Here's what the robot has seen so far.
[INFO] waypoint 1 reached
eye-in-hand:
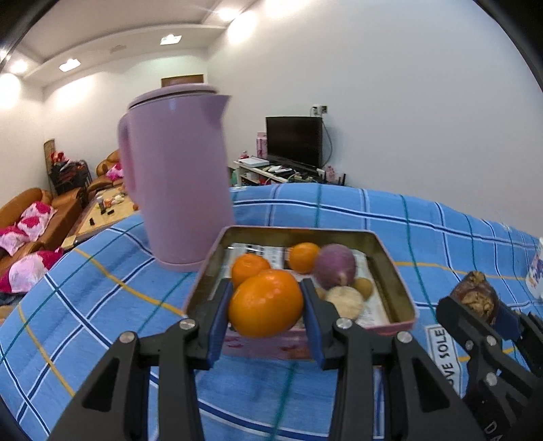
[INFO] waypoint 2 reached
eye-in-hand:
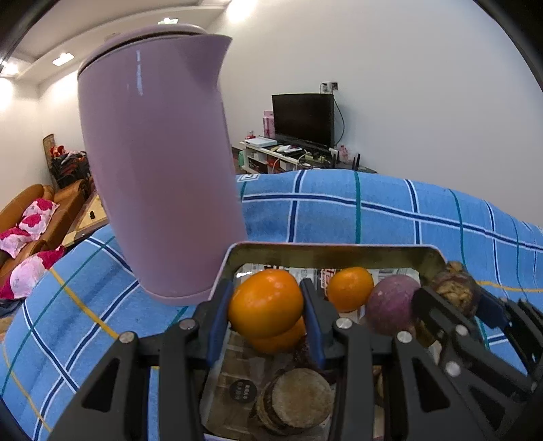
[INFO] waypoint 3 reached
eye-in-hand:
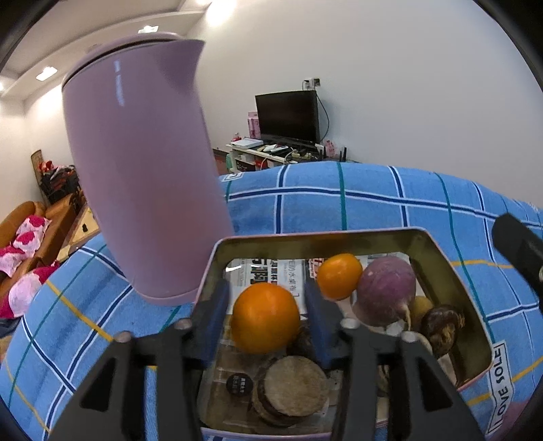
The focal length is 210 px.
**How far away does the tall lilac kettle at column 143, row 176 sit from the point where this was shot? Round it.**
about 12cm

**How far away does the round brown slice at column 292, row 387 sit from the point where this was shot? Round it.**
about 8cm

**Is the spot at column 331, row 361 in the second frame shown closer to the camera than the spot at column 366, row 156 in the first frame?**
yep

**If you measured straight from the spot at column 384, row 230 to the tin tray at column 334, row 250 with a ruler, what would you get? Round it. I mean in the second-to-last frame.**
about 8cm

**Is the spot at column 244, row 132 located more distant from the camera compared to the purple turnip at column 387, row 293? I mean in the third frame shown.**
yep

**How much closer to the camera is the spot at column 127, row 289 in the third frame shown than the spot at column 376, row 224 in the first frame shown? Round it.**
10cm

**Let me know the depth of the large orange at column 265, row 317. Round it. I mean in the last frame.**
about 12cm

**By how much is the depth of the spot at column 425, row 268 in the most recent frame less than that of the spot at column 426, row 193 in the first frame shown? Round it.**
88cm

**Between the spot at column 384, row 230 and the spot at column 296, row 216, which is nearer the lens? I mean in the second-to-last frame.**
the spot at column 384, row 230

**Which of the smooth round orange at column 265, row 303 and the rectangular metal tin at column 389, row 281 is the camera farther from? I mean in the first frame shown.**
the rectangular metal tin

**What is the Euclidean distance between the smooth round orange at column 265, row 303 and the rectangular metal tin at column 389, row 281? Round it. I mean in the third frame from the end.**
about 17cm

